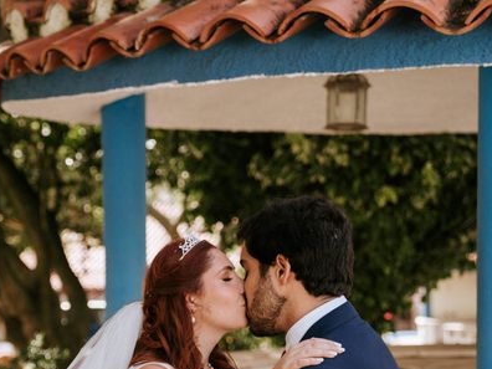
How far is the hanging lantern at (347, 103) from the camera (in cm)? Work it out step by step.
Opposite edges: (347, 74), (347, 133)
True size ≈ 32.3 cm
Size in the image = 133 - 74 = 59 px
Focal length ≈ 1000 px
Distance = focal length × true size / size in the image = 1000 × 32.3 / 59 = 547.5 cm
